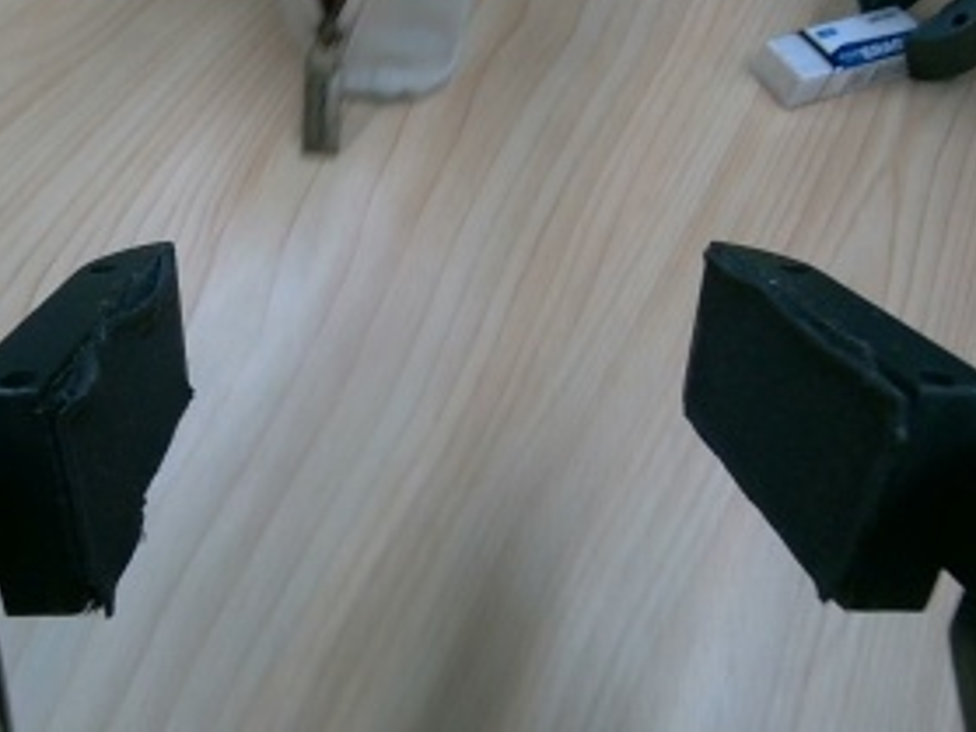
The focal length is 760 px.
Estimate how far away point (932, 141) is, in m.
0.20
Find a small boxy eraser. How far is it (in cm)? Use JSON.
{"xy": [837, 57], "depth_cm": 20.1}
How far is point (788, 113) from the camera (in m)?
0.21
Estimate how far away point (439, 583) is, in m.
0.14
